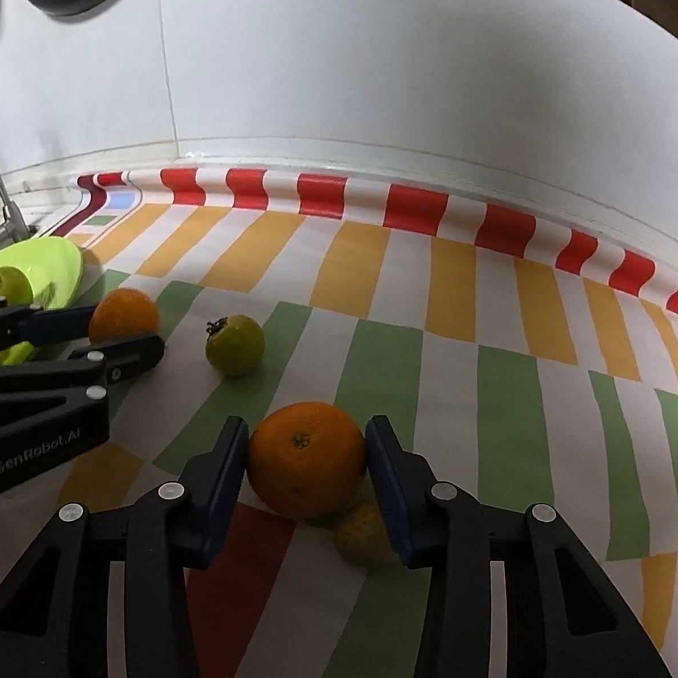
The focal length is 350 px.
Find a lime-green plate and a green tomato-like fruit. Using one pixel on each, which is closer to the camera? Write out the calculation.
Lime-green plate: pixel (50, 264), depth ~ 22.9 cm
Green tomato-like fruit: pixel (233, 351), depth ~ 15.5 cm
Comparison: 15.5 < 22.9
Closer: green tomato-like fruit
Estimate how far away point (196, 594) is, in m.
0.096
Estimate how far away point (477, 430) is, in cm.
14.2
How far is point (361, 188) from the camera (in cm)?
24.7
